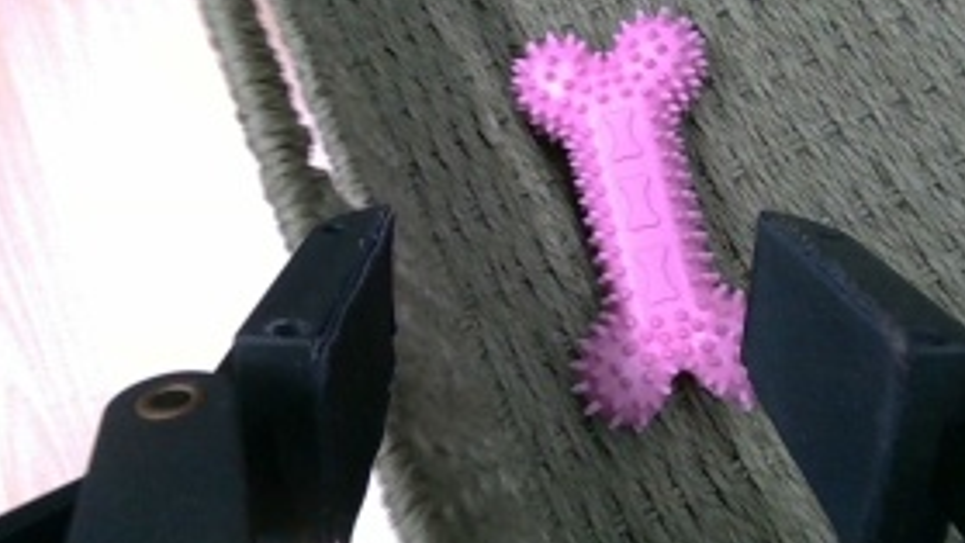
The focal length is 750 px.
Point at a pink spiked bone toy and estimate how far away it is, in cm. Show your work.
Location: (607, 102)
Edges: (606, 54), (670, 386)
Span in the image = √((670 - 606)² + (386 - 54)²) = 338 px
Physical span ≈ 9.5 cm
Distance from the camera = focal length · physical span / span in the image = 750 · 9.5 / 338 = 21.1 cm
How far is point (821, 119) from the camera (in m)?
0.23
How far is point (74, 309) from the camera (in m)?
0.28
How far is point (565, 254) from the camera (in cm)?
23.6
